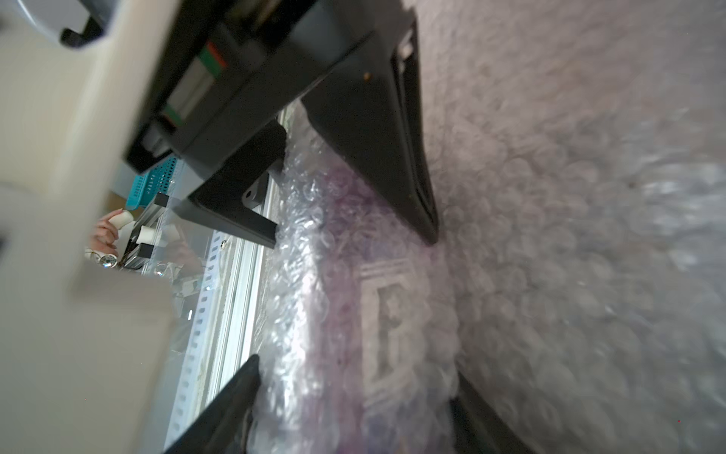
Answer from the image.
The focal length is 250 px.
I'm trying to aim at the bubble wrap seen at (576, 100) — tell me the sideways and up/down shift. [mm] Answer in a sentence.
The planar move that aligns the end effector with the bubble wrap seen at (576, 100) is 79mm to the right and 84mm up.
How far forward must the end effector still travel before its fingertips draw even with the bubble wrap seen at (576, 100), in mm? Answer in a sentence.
Moving straight along its axis, the tool tip reaches the level of the bubble wrap seen at (576, 100) after 36mm.
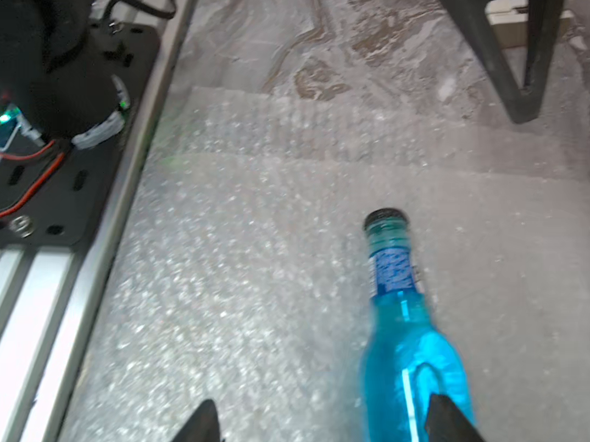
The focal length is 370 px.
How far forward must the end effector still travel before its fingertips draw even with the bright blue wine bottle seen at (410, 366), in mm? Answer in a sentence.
Moving straight along its axis, the tool tip reaches the level of the bright blue wine bottle seen at (410, 366) after 63mm.
